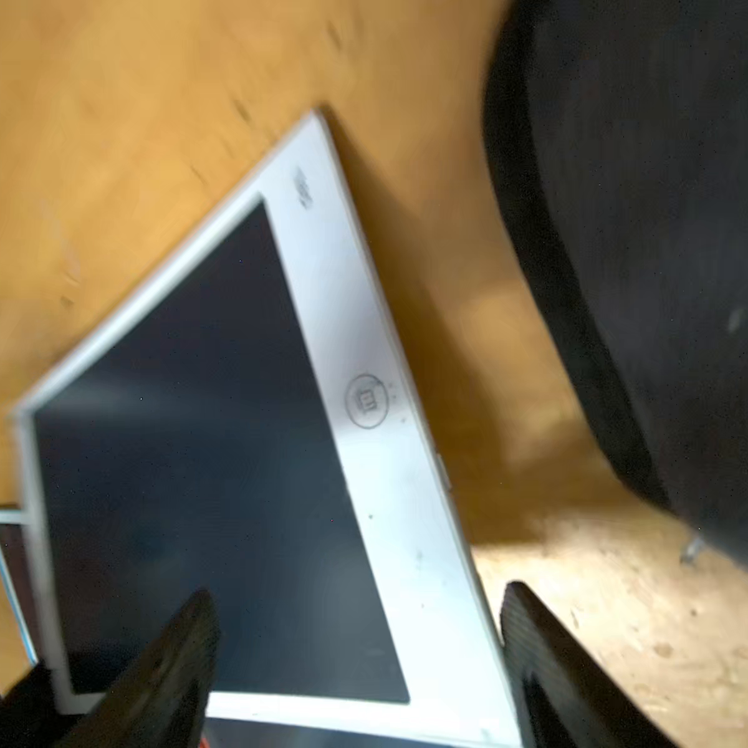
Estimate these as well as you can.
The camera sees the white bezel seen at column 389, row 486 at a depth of 11.4 centimetres.
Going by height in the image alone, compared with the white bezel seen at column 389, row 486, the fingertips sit lower.
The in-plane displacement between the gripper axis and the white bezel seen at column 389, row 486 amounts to 1.3 centimetres to the right and 1.1 centimetres up.
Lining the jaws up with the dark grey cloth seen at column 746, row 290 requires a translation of 6.8 centimetres to the right and 6.8 centimetres up.
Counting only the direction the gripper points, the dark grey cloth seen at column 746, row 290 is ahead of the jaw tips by 0.7 centimetres.
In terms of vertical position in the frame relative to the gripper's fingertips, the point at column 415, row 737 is further down.
